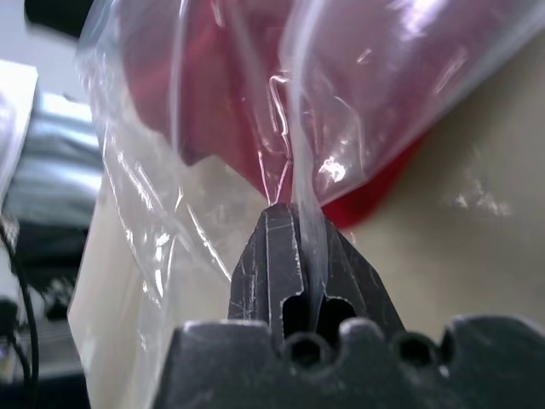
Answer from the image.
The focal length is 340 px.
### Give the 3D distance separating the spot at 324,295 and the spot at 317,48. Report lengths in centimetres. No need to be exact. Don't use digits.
eleven centimetres

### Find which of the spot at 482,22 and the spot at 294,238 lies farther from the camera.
the spot at 482,22

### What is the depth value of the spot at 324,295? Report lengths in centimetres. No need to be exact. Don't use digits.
seven centimetres

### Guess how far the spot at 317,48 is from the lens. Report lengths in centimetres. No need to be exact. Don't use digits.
fourteen centimetres

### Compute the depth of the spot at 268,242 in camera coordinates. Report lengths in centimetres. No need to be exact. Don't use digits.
eight centimetres

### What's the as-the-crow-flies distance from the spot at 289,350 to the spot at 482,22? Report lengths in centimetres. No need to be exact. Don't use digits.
fourteen centimetres

